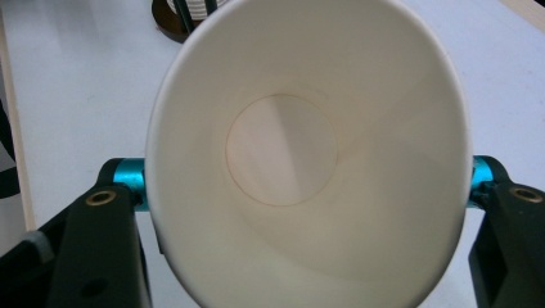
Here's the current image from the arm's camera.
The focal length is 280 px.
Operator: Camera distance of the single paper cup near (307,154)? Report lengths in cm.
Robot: roughly 11.4 cm
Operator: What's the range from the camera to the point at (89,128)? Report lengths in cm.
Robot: roughly 23.8 cm
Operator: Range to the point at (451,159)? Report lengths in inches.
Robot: roughly 2.9 in
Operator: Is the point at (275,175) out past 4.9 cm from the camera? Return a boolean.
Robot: true
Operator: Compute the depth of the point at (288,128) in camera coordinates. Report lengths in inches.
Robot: roughly 4.4 in
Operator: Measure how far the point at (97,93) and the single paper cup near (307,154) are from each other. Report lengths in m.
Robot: roughly 0.232 m
